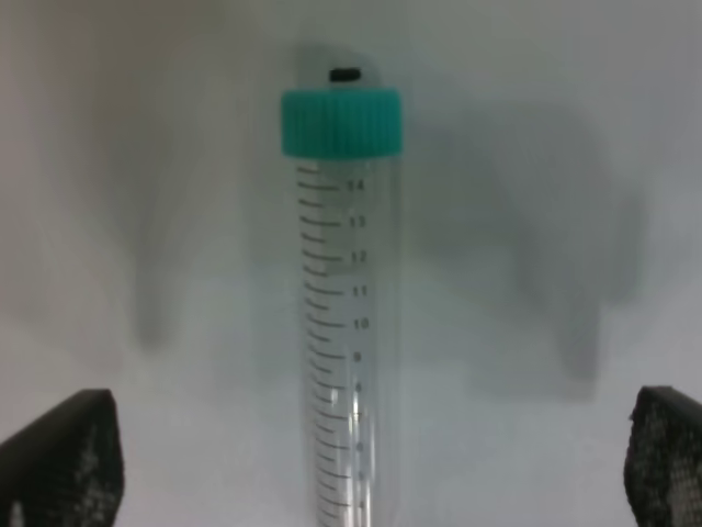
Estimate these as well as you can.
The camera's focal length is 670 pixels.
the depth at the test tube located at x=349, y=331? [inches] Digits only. 4.9
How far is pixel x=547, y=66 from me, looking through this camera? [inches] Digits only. 4.9
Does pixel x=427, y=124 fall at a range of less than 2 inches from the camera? No.
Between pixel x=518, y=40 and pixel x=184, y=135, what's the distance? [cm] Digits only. 6.5
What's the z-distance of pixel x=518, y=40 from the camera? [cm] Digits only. 12.4
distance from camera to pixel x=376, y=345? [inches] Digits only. 5.2
